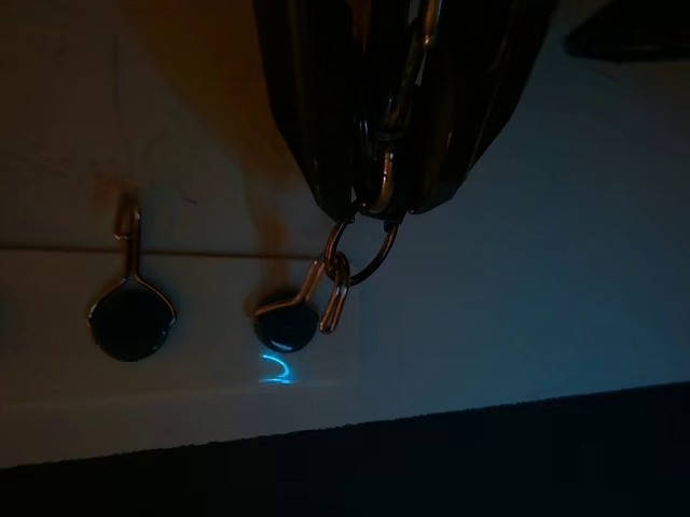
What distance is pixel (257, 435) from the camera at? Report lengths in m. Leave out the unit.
0.165
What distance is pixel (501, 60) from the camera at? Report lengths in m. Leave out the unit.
0.065
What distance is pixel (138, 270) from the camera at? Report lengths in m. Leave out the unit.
0.136
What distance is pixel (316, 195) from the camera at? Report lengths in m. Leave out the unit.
0.088
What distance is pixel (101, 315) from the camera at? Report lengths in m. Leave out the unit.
0.132
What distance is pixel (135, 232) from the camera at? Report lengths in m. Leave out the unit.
0.133
